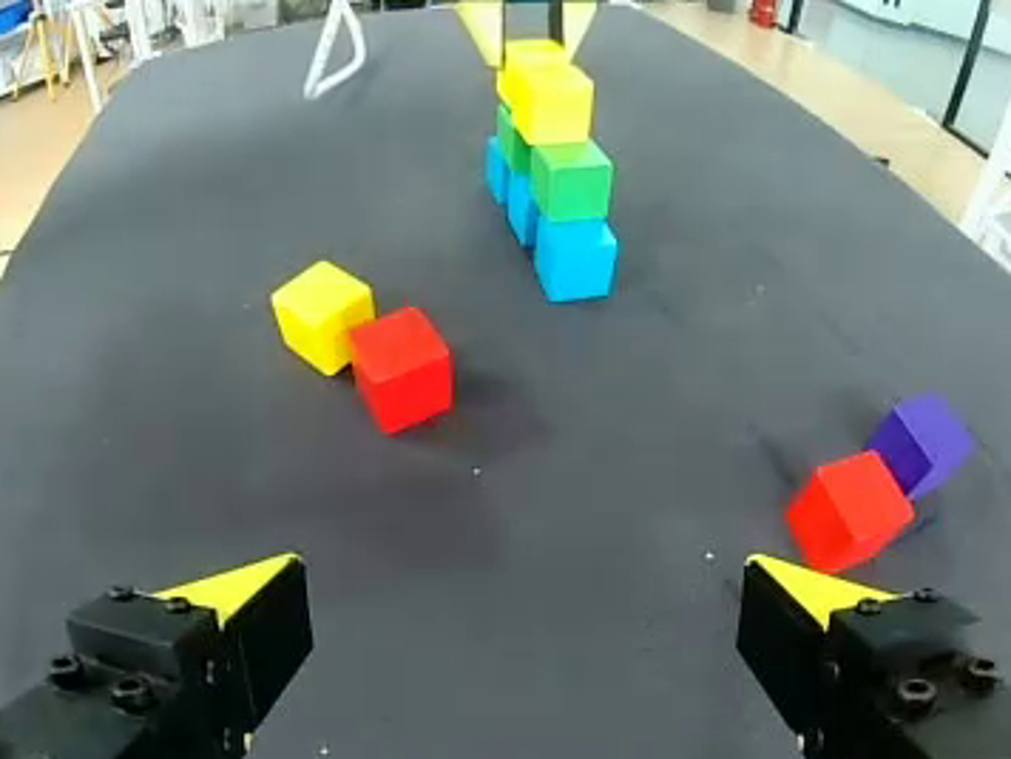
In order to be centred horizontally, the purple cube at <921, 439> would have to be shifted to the left.
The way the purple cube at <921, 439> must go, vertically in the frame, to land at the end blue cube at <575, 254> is up.
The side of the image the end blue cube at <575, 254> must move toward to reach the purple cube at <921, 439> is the right.
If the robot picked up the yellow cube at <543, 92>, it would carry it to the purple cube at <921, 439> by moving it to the right in the frame.
